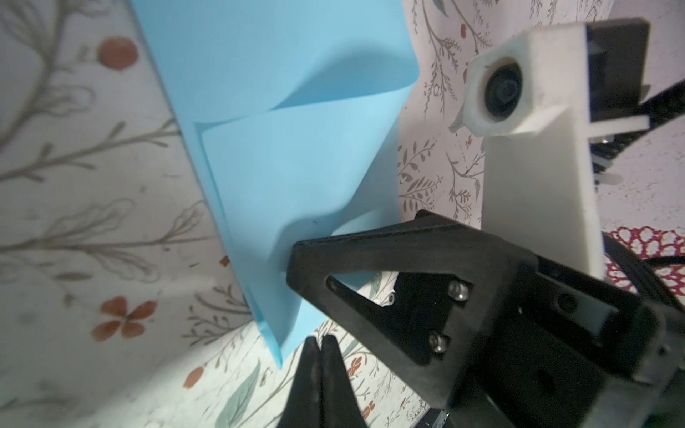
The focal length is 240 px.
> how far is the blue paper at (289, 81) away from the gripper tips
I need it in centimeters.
9.3 cm
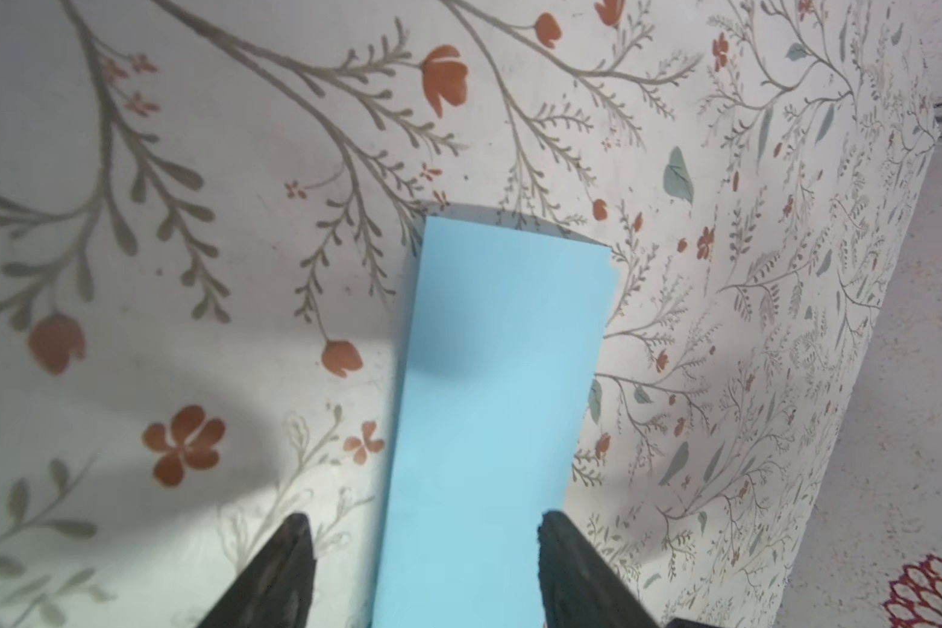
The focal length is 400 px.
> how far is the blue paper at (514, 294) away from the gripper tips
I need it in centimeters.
7.2 cm
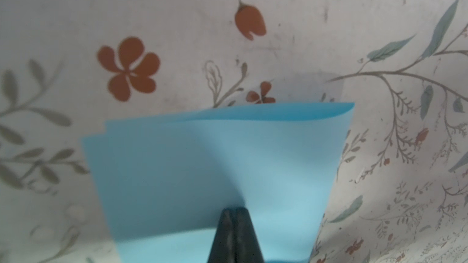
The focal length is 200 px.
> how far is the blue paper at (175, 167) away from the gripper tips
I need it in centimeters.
4.1 cm
